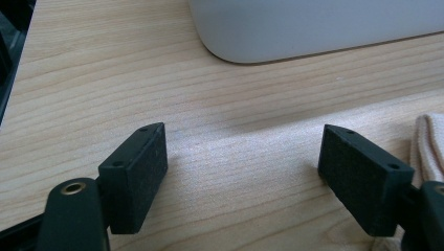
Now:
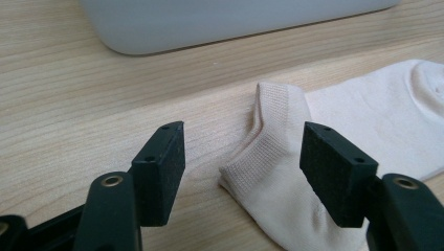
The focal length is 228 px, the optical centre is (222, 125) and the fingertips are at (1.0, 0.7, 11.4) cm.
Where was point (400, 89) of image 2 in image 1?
out of view
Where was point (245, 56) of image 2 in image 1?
[377, 71]
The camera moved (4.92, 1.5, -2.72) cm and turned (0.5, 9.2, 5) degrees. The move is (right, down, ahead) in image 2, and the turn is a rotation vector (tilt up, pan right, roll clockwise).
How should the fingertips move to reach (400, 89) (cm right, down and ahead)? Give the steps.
In image 1: out of view, so can't triangulate
Depth by eye: about 17.5 cm
Right of the camera = (x - centre x) * depth / focal length = (400 - 222) * 17.5 / 228 = 13.7 cm
Down from the camera = (y - centre y) * depth / focal length = (89 - 125) * 17.5 / 228 = -2.8 cm
Offset = (right, down, depth) - fingertips = (13.7, -2.8, 17.5) - (1.0, 0.7, 11.4) = (12.7, -3.5, 6.1) cm
Is that point where the fingertips would close? no
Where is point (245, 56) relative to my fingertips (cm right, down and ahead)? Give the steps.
In image 1: (377, 71)
Lens distortion: small
With the camera's turn undone = (377, 71) rotated by (-0.5, -9.2, -5) degrees = (324, 67)
Disparity in x = 324 - 245 = 79 px
Pixels from centre = 324 - 222 = 102 px
Depth = (focal length * move right - pixels from centre * move ahead) / disparity = (228 * 4.92 - 102 * (-2.72)) / 79 = (1121.76 - (-277.44)) / 79 = 1399.2 / 79 = 17.7 cm
Right of the camera = (x - centre x) * depth / focal length = (245 - 222) * 17.7 / 228 = 1.8 cm
Down from the camera = (y - centre y) * depth / focal length = (56 - 125) * 17.7 / 228 = -5.4 cm
Offset = (right, down, depth) - fingertips = (1.8, -5.4, 17.7) - (1.0, 0.7, 11.4) = (0.8, -6.1, 6.3) cm
Is that point where the fingertips would close? no
